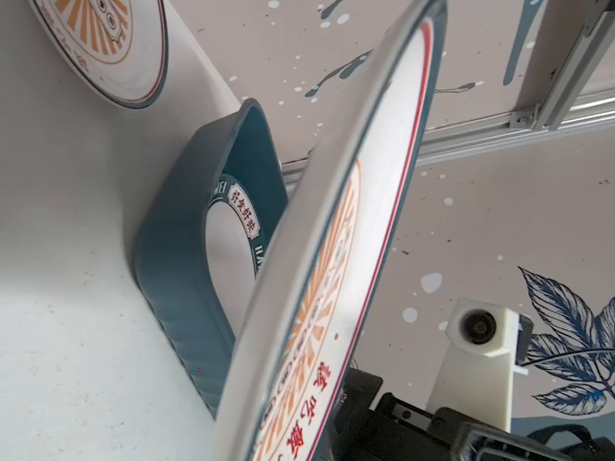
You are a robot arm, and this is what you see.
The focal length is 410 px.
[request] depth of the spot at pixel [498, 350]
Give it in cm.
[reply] about 29.1 cm
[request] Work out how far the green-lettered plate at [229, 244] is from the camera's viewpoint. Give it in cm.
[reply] about 44.0 cm
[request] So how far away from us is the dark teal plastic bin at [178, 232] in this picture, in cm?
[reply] about 27.9 cm
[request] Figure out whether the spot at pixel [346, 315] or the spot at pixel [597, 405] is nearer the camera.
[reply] the spot at pixel [346, 315]
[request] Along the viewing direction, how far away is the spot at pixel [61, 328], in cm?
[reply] about 22.0 cm
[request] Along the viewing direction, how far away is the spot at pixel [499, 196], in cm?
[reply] about 77.8 cm
